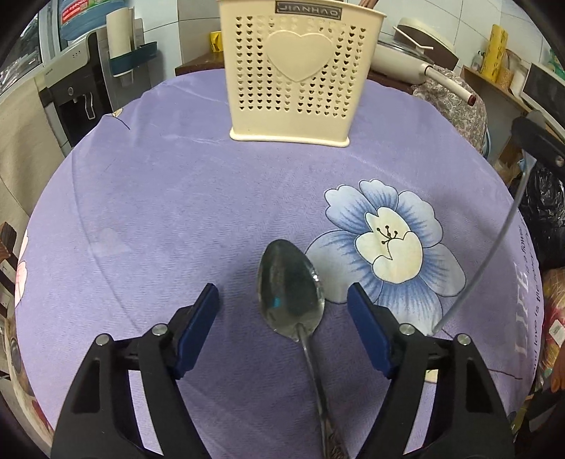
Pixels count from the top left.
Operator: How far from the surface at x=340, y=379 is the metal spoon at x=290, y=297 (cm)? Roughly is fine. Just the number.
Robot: 6
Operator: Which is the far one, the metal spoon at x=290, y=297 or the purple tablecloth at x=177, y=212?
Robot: purple tablecloth
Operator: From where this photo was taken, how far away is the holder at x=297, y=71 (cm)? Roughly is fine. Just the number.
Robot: 15
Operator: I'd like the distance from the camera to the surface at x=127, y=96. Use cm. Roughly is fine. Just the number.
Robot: 51
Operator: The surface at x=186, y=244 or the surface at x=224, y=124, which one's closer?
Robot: surface at x=186, y=244
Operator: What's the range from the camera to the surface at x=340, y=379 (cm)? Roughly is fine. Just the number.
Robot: 10
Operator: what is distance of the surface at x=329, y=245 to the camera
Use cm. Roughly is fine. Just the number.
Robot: 15
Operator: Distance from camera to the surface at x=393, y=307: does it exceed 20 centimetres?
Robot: No
